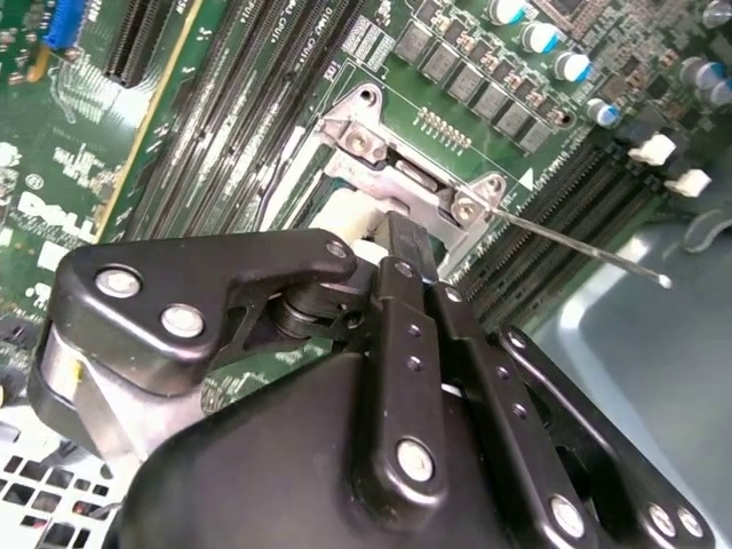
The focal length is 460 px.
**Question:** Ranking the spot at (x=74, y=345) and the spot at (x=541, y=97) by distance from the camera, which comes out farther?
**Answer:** The spot at (x=541, y=97) is further away.

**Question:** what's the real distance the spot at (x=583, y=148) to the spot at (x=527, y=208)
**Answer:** 0.028 m

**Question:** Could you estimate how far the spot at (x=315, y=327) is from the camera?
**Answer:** Close to 0.112 m.

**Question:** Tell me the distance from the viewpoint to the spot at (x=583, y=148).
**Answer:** 0.160 m.

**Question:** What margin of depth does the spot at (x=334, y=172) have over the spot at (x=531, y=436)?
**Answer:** It's 0.076 m deeper.

